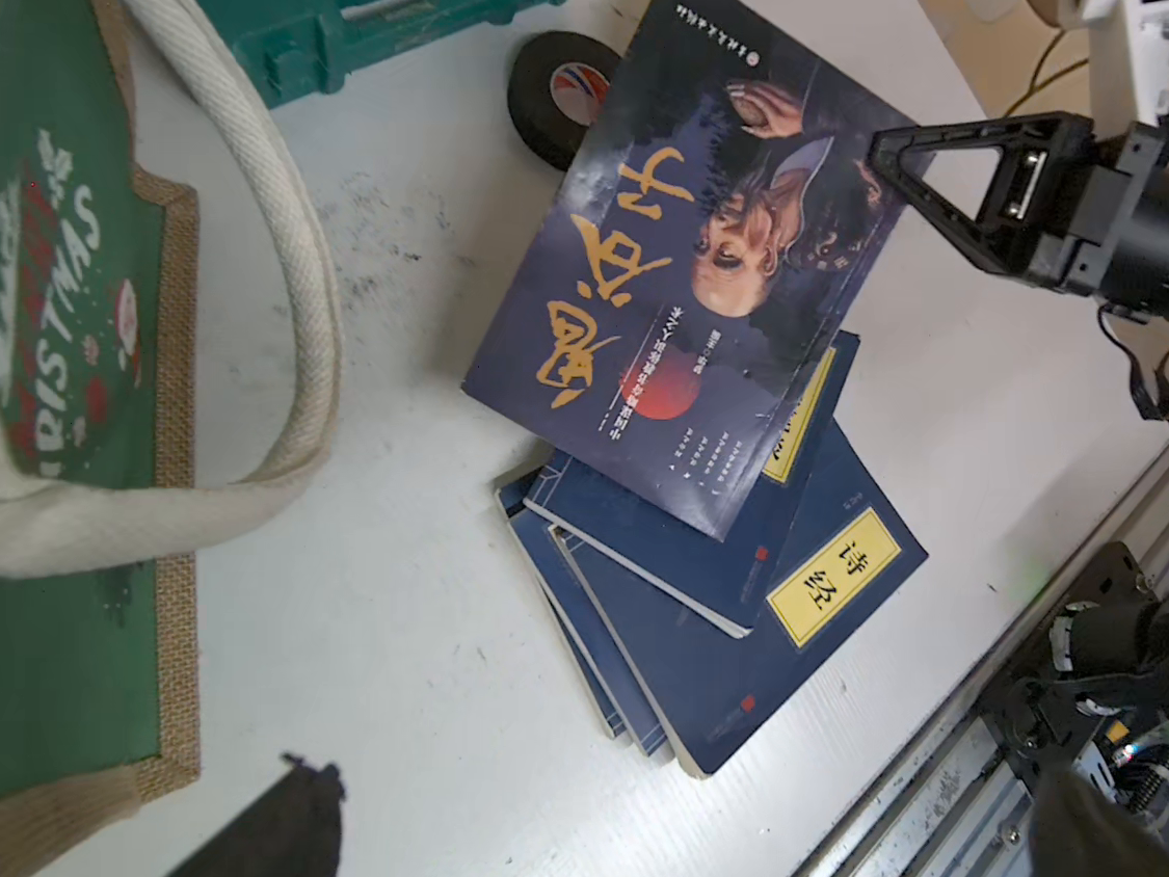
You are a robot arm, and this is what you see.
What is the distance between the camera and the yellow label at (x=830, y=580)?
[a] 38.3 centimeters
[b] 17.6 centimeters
a
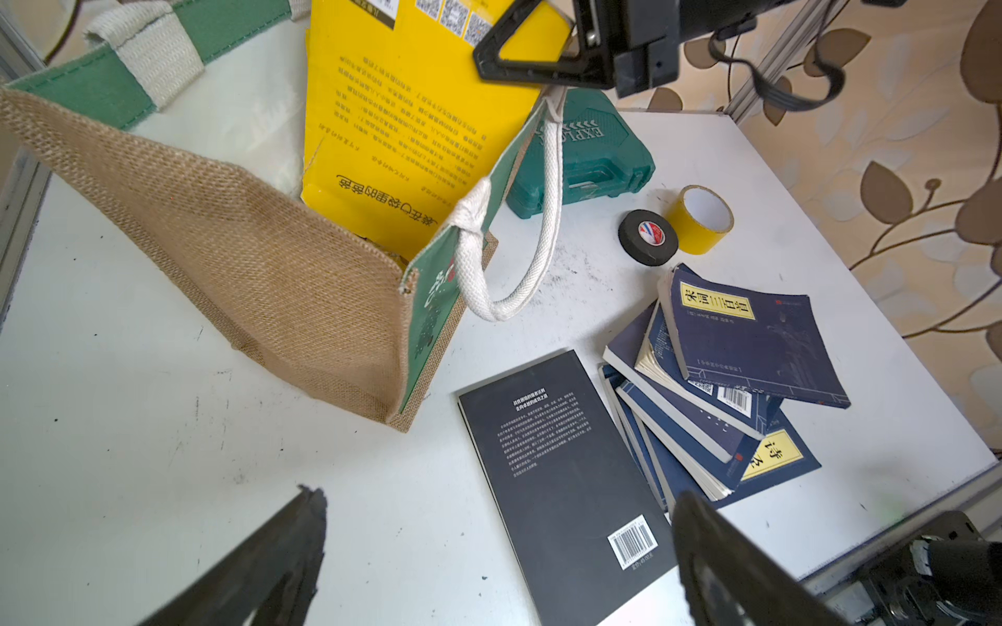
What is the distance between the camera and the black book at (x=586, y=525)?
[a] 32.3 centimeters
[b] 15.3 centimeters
a
